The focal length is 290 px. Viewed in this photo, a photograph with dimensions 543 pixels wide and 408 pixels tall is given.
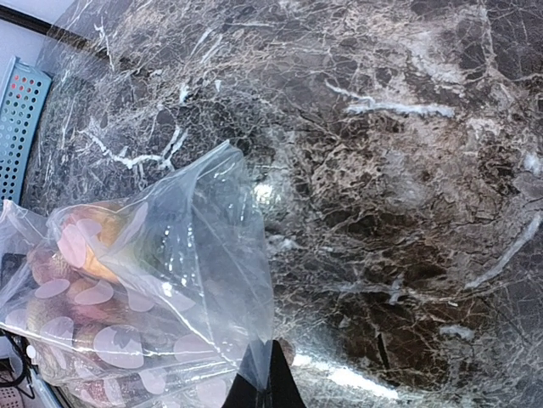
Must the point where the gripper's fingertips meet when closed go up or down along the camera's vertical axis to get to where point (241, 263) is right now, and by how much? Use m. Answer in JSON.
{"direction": "up", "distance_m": 0.023}

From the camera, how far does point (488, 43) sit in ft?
0.288

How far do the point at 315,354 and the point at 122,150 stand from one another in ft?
0.663

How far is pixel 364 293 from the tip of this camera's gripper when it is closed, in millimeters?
48

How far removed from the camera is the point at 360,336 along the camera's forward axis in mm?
110

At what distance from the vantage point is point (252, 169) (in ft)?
0.480

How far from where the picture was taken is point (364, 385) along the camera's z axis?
106 millimetres

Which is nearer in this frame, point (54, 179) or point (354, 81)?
point (354, 81)

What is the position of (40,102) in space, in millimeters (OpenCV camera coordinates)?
(-395, -180, 386)

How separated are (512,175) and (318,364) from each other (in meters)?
0.116

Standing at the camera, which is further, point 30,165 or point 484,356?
point 30,165

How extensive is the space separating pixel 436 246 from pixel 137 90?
23.5 centimetres

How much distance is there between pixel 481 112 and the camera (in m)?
0.091

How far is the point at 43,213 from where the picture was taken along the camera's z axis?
32.8 cm

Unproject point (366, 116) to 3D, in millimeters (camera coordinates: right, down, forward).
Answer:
(45, -38, 117)

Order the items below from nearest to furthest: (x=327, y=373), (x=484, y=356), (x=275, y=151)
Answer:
(x=484, y=356)
(x=327, y=373)
(x=275, y=151)

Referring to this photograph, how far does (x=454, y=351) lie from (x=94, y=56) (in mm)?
424

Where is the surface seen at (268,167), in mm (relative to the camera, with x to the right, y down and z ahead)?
(2, -18, 141)

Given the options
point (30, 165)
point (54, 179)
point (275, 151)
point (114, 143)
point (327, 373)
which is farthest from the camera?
point (30, 165)

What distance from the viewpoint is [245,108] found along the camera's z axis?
5.99 inches

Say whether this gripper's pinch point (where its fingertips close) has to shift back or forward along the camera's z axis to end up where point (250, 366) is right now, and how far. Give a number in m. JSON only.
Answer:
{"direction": "back", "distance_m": 0.020}

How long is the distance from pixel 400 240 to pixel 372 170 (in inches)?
1.23

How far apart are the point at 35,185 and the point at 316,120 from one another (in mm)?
459

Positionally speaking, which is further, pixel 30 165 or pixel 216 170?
pixel 30 165

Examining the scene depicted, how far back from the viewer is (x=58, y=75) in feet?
1.229

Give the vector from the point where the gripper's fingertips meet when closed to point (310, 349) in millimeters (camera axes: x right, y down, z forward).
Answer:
(21, 15, 28)

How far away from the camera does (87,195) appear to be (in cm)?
24.4
